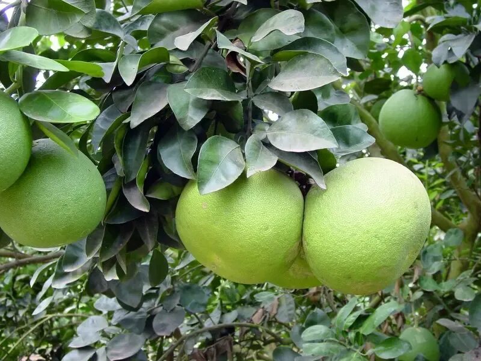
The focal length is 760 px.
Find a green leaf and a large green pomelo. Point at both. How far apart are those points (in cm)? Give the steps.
Green leaf: pixel (58, 106), depth ≈ 90.9 cm
Large green pomelo: pixel (365, 225), depth ≈ 93.5 cm
Offset across the image ≈ 39.7 cm
Depth offset = 93.5 - 90.9 = 2.6 cm
Distance = √(offset across the image² + depth offset²) = √(39.7² + 2.6²) = 39.8 cm
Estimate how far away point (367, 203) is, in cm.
94.1
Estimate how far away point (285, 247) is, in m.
0.97
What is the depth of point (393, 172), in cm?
97.5
